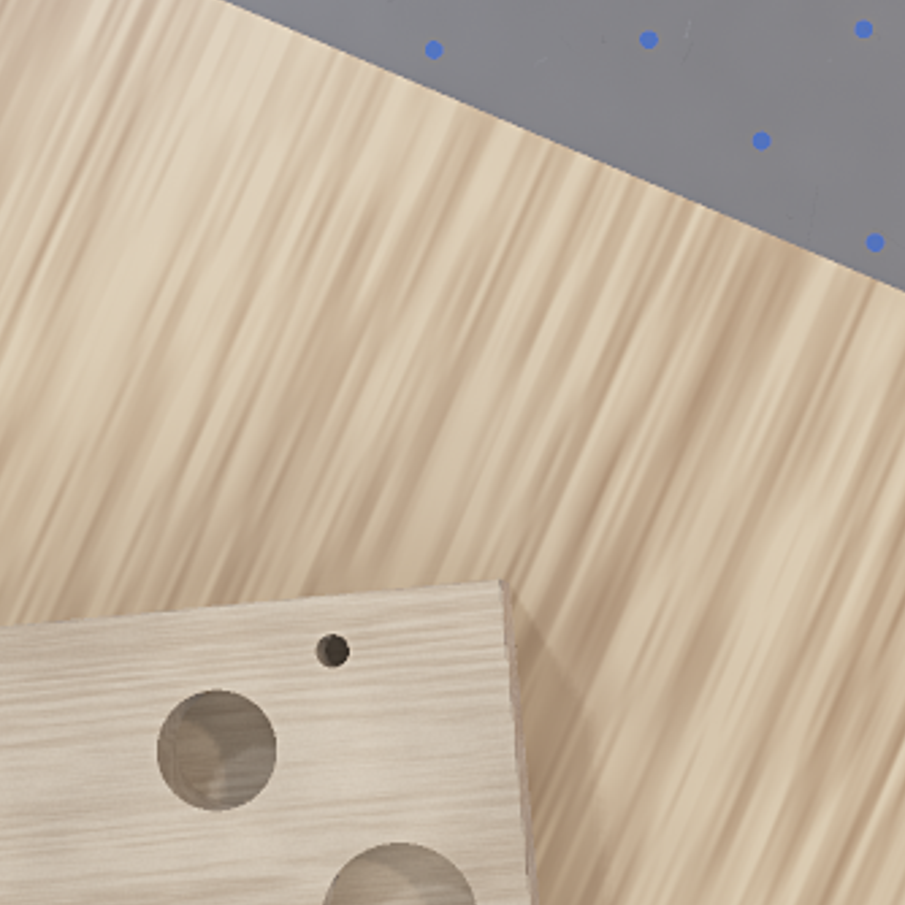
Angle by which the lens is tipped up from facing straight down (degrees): 7
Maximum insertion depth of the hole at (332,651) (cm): 1.5
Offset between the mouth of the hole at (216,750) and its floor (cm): 1.9
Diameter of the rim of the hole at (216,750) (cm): 2.8
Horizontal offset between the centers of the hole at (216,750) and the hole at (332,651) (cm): 3.5
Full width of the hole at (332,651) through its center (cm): 0.8
